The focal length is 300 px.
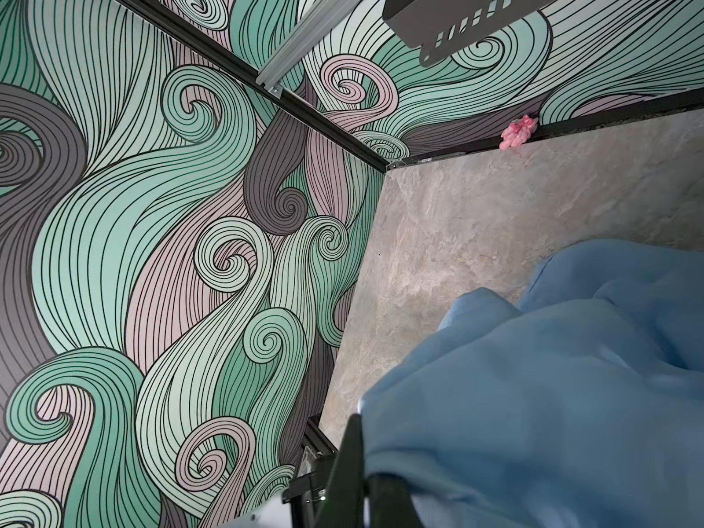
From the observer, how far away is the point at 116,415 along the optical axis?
24.13 inches

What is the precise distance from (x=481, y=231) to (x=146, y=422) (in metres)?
0.78

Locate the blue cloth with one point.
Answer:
(571,388)

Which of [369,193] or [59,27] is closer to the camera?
[59,27]

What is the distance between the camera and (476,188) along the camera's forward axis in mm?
609

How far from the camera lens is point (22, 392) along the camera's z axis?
53.2 centimetres

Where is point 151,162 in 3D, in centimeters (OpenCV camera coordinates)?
(-39.4, -18.9, 59.9)

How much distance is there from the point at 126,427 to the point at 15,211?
16.48 inches

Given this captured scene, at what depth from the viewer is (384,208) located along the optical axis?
83.3 centimetres

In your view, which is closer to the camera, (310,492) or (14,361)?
(310,492)

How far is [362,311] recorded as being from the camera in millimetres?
800

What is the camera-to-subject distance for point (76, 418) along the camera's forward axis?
1.898ft

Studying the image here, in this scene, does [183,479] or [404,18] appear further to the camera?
[183,479]

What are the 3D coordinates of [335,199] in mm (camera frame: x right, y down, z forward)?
(-43, -175, 850)

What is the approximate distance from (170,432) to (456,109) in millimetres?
889

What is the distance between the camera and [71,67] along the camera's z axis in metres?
0.52

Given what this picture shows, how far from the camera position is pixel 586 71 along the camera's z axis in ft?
1.39

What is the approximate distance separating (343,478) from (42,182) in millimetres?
706
